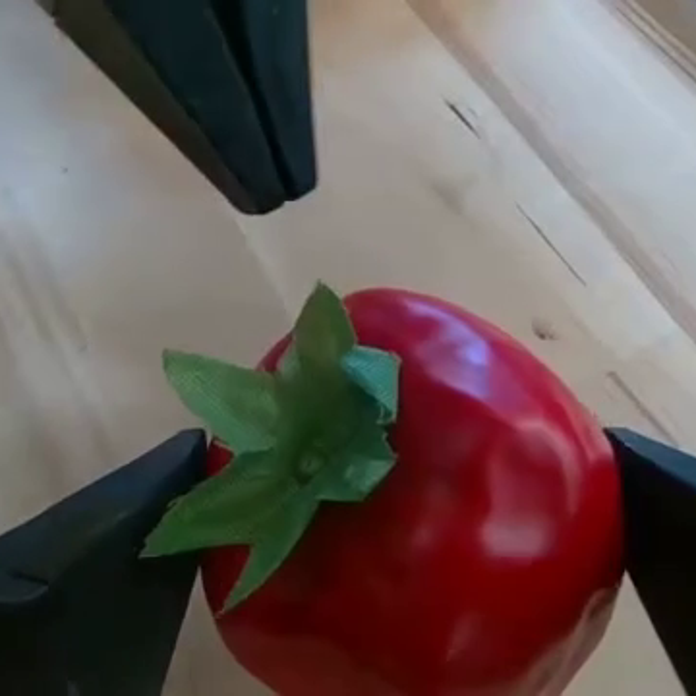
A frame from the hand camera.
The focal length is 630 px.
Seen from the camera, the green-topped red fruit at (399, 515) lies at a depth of 7 centimetres.
